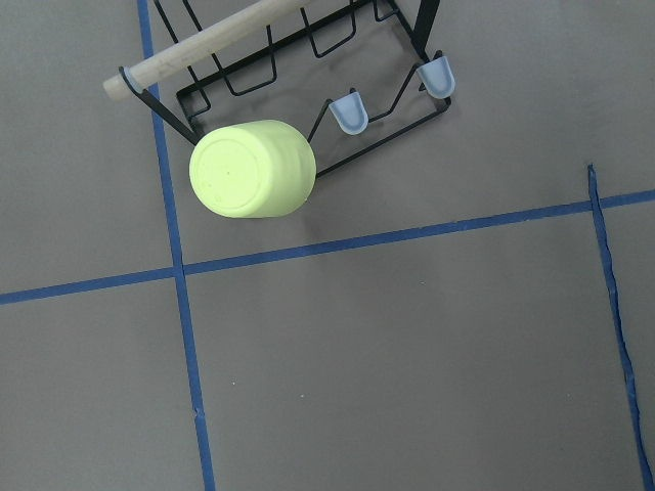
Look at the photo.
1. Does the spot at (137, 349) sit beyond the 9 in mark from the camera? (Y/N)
Y
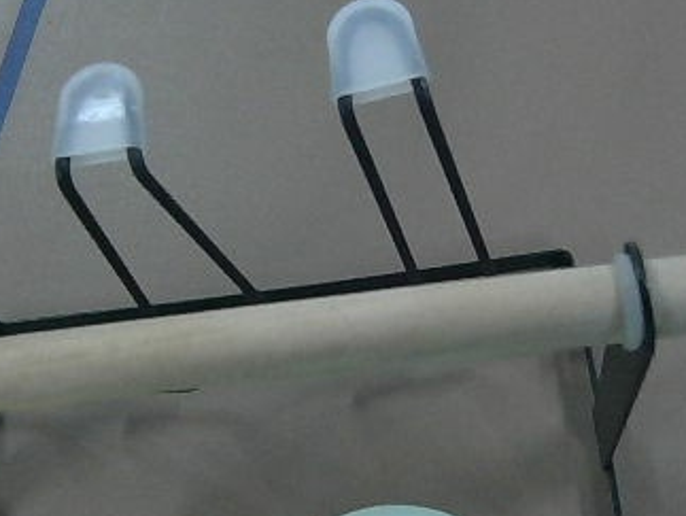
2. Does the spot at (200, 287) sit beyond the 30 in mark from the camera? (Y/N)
N
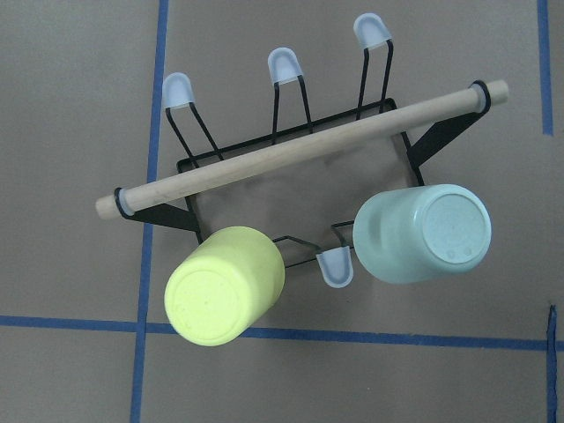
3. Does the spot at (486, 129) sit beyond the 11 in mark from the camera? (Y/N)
Y
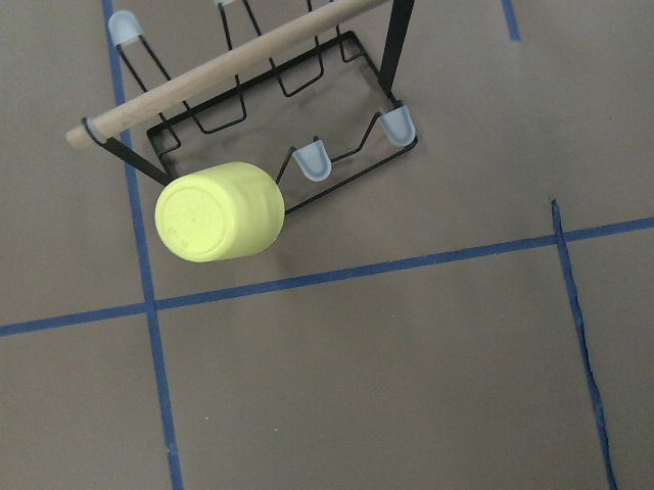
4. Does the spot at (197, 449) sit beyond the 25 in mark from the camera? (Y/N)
N
